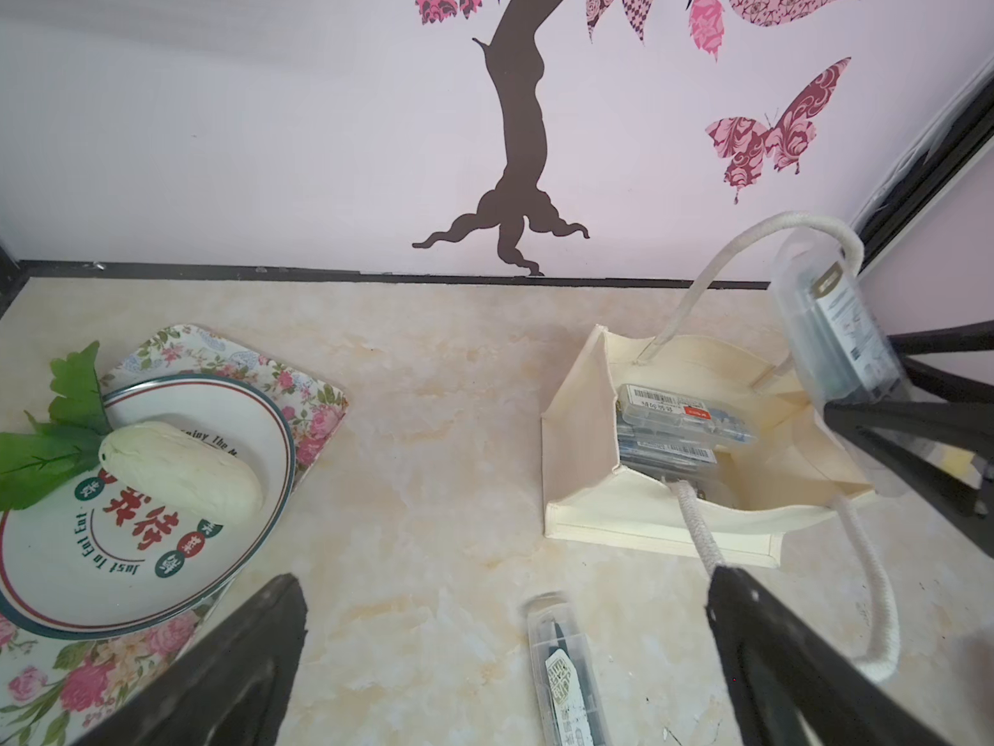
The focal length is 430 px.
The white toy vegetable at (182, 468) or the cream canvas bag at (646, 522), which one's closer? The white toy vegetable.
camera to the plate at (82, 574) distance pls Approx. 30.5 cm.
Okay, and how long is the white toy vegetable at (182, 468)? Approx. 12.6 cm.
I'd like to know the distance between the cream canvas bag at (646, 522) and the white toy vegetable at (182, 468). Approx. 37.2 cm.
